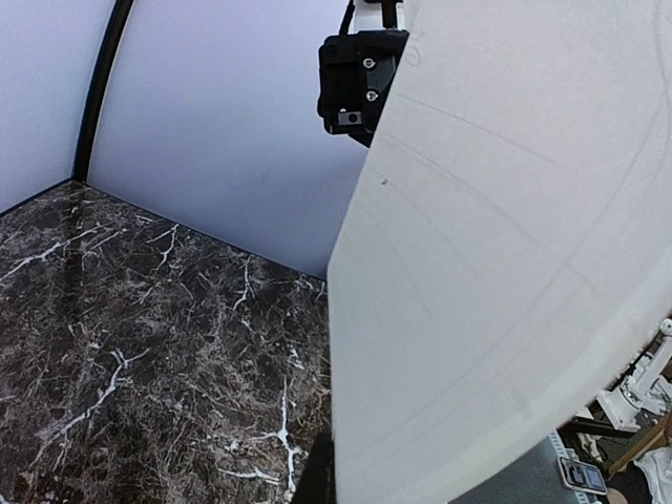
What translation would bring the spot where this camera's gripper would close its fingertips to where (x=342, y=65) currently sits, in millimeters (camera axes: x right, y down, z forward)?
(8, -174, 117)

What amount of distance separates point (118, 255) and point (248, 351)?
287 mm

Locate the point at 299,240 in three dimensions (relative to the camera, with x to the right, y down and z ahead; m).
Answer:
(-0.063, -0.029, 0.826)

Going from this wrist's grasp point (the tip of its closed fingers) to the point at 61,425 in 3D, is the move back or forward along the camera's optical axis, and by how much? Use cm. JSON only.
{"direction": "forward", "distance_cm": 18.5}

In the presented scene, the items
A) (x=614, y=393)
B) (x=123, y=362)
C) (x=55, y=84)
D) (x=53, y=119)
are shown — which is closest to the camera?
(x=123, y=362)

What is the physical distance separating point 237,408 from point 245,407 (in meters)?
0.011

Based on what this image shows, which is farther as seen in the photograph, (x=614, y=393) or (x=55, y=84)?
(x=614, y=393)

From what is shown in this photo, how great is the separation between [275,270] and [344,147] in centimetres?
29.5

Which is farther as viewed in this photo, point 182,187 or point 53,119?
point 182,187

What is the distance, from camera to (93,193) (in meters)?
0.677

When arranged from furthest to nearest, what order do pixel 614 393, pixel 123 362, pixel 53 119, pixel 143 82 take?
1. pixel 614 393
2. pixel 143 82
3. pixel 53 119
4. pixel 123 362

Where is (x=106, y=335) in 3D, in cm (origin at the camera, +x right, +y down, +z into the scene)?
(-29.3, 10.9, 40.9)

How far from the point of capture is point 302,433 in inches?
16.69

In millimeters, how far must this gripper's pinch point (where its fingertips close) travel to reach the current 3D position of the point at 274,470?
336

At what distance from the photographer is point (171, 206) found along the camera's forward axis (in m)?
0.791

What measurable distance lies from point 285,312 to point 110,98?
2.078 ft

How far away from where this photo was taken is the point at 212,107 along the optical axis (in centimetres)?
69.6

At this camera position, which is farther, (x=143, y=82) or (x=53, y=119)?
(x=143, y=82)

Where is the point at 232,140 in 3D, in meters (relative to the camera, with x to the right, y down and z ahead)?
(-0.202, -0.242, 0.727)

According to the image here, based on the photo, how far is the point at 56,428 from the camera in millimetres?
271

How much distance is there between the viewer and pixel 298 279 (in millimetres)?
749

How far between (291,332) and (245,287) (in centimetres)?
12.6

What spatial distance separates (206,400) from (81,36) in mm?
722

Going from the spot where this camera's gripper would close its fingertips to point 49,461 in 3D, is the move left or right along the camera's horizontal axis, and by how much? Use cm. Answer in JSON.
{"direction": "left", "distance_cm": 27.5}

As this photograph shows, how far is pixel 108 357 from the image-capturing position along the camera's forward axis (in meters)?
0.384

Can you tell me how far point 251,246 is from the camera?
83.4 centimetres

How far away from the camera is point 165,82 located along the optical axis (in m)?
0.670
